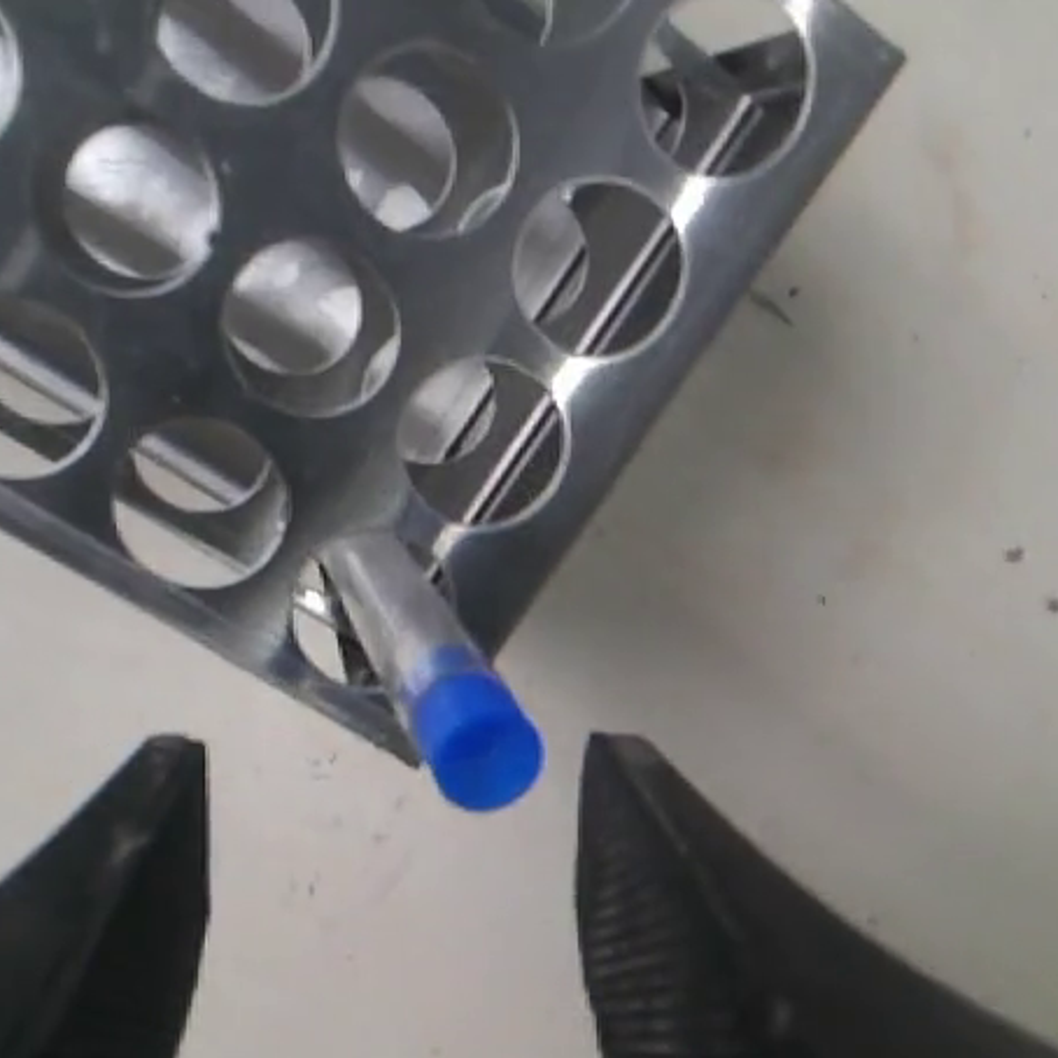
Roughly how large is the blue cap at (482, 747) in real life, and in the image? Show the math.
True size ≈ 1.3 cm
Edges: (445, 678), (512, 803)
Size in the image = √((512 − 445)² + (803 − 678)²) = 142 px
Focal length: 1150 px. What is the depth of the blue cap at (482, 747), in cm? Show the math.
Depth = focal length × true size ÷ size in the image = 1150 × 1.3 ÷ 142 = 10.5 cm
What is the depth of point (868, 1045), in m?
0.067
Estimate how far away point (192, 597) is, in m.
0.149
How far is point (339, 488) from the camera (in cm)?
14.7
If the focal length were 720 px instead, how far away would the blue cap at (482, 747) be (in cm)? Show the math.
Depth = focal length × true size ÷ size in the image = 720 × 1.3 ÷ 142 = 6.6 cm
